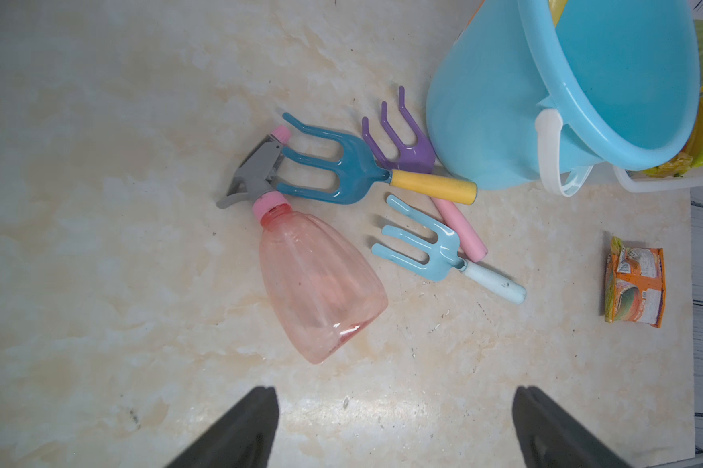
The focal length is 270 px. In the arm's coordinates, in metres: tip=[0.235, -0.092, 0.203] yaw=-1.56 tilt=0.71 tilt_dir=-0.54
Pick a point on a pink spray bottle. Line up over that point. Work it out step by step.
Pink spray bottle: at (326, 291)
Going straight down, the gripper lands at: (323, 331)
Gap right in the image ≈ 0.001 m
Gap up in the image ≈ 0.027 m
Image right, in the arm's axes = (cos(yaw), sin(yaw)) = (cos(-1.56), sin(-1.56)) = (0.011, -1.000)
Image up, in the arm's axes = (-sin(yaw), cos(yaw)) = (1.000, 0.011)
Move = gap right · image right + gap up · image up = 0.001 · (0.011, -1.000) + 0.027 · (1.000, 0.011) = (0.027, -0.001) m
New position = tip + move = (0.235, -0.092) + (0.027, -0.001) = (0.262, -0.093) m
Length of the move = √(0.027² + (-0.001)²) = 0.027 m
Lined up already (within 0.02 m)? 0.027 ≥ 0.02, so no
